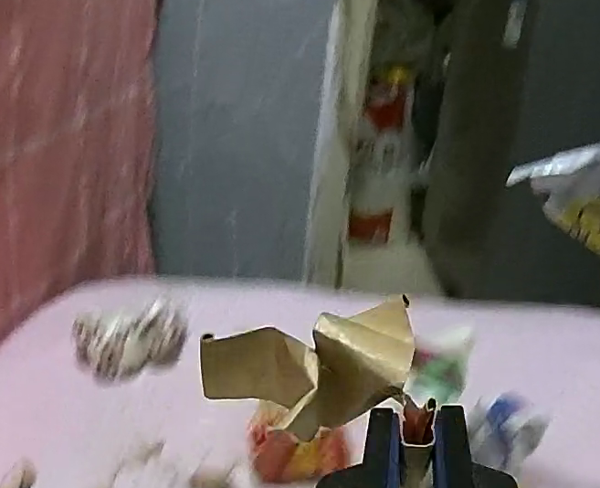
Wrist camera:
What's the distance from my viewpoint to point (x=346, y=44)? 645 millimeters
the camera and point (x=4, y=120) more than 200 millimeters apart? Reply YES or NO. YES
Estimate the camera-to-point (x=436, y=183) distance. 1510 millimeters
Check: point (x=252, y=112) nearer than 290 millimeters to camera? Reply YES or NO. NO
